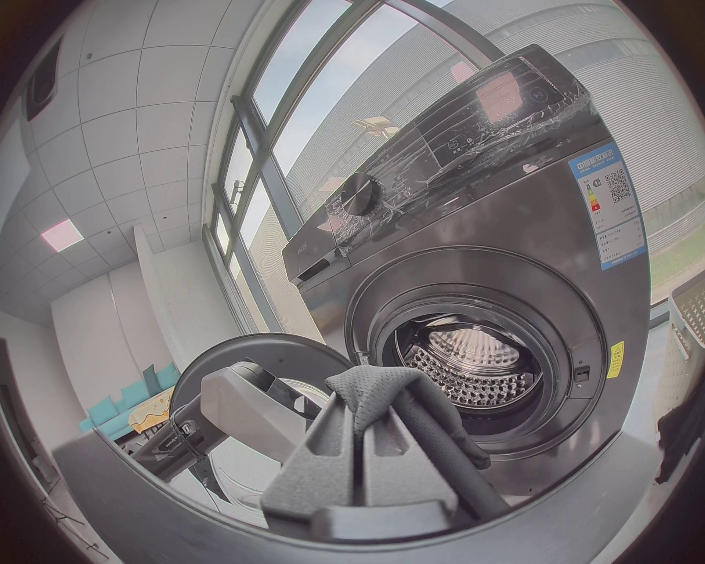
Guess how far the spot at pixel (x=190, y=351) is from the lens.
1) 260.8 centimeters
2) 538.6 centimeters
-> 1)
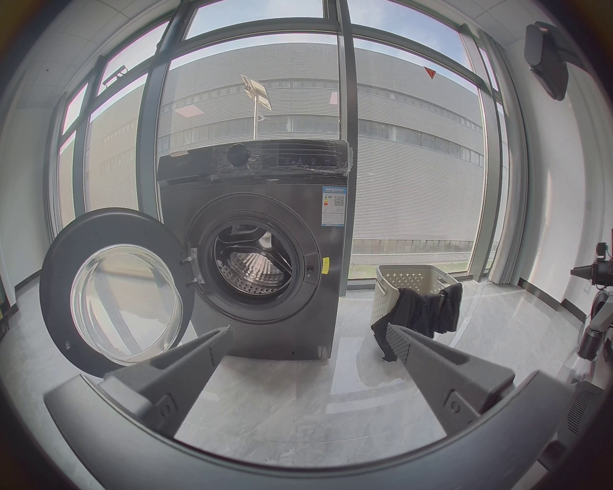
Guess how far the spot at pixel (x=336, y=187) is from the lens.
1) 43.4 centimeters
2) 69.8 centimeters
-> 1)
